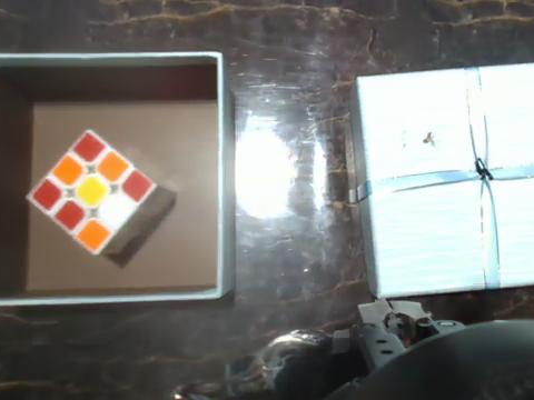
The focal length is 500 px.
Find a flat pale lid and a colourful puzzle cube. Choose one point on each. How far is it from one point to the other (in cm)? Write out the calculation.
Flat pale lid: pixel (473, 177), depth ≈ 33.8 cm
Colourful puzzle cube: pixel (94, 191), depth ≈ 30.3 cm
Offset across the image ≈ 24.0 cm
Depth offset = 33.8 − 30.3 = 3.5 cm
Distance = √(offset across the image² + depth offset²) = √(24.0² + 3.5²) = 24.3 cm
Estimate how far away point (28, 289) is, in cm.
34.9
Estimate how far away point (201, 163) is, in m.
0.364
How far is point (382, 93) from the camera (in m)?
0.343
